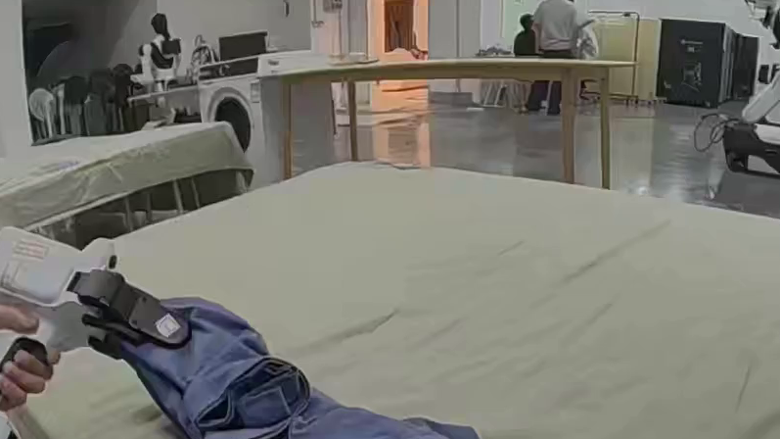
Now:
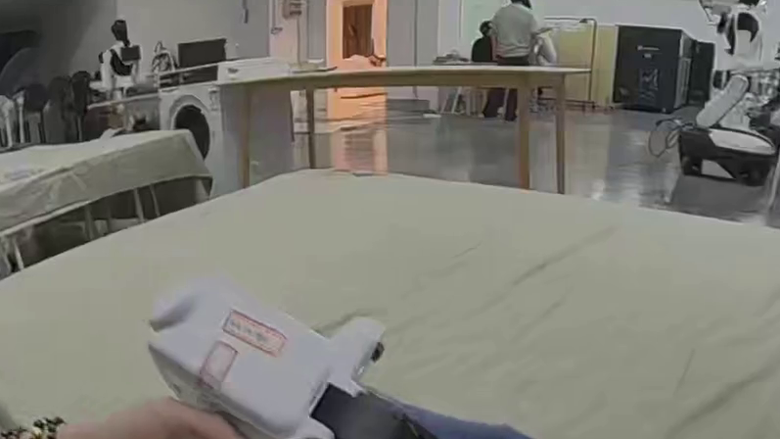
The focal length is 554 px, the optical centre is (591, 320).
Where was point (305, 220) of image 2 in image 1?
[345, 214]
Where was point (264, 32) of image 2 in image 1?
[305, 26]
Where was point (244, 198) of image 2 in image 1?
[282, 190]
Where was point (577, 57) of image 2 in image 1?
[621, 50]
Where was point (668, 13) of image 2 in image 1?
[711, 6]
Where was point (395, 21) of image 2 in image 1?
[437, 14]
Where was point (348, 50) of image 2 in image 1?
[390, 43]
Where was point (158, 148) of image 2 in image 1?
[196, 140]
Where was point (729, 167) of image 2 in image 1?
[775, 163]
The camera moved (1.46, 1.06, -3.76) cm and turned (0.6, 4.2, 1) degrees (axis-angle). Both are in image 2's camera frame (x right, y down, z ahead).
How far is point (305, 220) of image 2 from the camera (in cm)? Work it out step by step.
Same point in image 1: (345, 214)
Lens distortion: too large to triangulate
Depth: about 106.0 cm
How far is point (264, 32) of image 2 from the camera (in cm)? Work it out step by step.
Same point in image 1: (305, 26)
Lens distortion: too large to triangulate
Depth: about 630.1 cm
